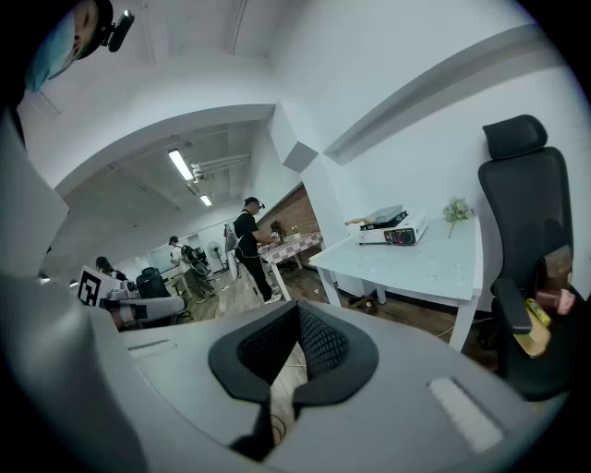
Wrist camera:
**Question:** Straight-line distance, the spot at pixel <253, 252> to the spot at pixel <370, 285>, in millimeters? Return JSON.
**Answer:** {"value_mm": 1430}

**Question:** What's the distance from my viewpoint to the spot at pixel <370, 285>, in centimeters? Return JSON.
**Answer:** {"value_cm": 120}

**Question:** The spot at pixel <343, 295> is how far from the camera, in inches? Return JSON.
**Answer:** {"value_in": 59}

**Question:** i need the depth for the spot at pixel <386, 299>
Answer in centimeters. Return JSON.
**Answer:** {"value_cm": 113}

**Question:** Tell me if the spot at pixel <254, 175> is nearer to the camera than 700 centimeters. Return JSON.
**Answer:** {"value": true}

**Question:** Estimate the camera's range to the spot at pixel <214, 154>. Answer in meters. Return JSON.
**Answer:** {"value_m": 2.63}

